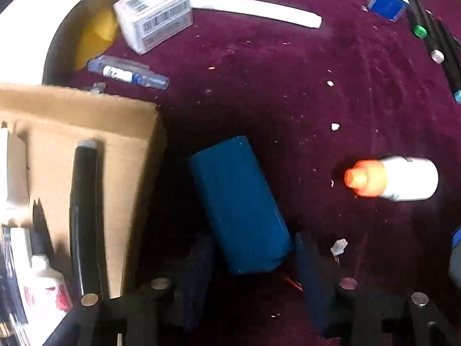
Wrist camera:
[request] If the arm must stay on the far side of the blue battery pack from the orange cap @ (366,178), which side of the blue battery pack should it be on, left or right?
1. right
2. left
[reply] 2.
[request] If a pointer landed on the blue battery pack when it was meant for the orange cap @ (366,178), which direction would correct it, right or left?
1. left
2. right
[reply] 2.
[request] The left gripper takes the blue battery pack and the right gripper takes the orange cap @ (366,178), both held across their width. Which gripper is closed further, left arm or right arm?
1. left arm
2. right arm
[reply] 2.
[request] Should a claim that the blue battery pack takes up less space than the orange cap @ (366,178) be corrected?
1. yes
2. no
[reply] 1.
